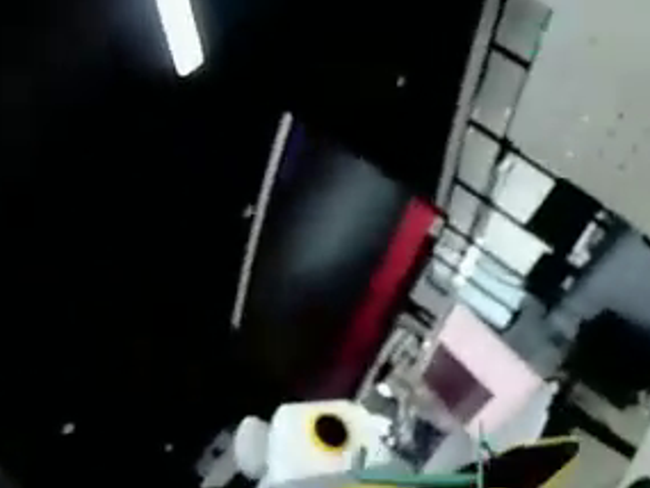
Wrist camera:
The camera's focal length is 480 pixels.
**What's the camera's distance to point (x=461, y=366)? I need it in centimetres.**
90.8 centimetres.

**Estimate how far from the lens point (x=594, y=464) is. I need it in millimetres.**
2267 millimetres.

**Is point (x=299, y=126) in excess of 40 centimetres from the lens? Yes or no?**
Yes.

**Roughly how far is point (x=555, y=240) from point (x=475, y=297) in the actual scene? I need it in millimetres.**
3222 millimetres.

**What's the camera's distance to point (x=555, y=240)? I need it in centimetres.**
286.2 centimetres.

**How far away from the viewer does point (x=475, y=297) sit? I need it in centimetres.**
597.0 centimetres.

